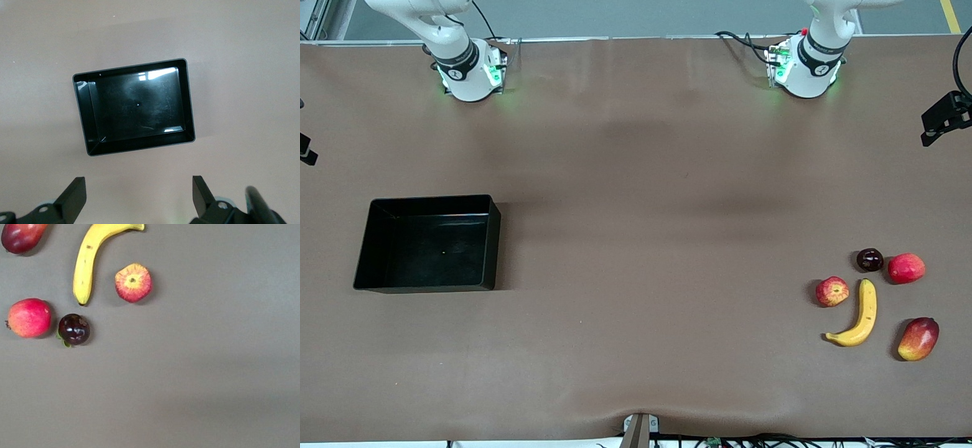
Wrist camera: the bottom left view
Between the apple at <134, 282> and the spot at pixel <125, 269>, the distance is 28 millimetres.
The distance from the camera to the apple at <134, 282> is 568 millimetres.
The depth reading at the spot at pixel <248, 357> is 644 millimetres.
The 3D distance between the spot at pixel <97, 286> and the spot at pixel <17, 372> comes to 243 millimetres.
